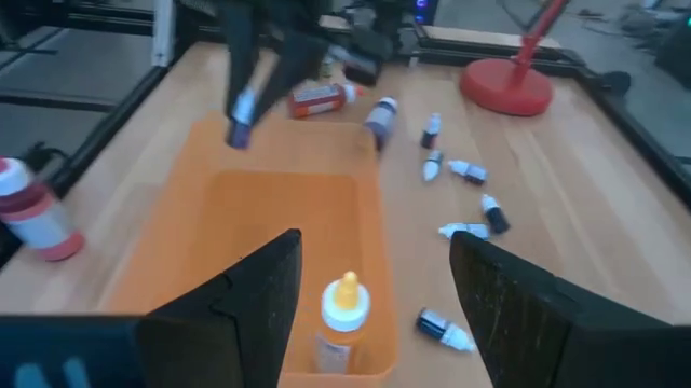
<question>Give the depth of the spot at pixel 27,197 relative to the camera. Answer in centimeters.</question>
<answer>26.4cm</answer>
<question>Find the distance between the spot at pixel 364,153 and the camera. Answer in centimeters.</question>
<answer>38.8cm</answer>
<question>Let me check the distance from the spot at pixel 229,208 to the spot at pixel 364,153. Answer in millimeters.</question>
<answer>156mm</answer>
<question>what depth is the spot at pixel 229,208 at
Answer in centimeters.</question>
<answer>36.9cm</answer>
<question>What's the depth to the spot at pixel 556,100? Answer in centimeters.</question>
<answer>59.2cm</answer>
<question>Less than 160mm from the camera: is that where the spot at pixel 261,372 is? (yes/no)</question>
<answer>Yes</answer>
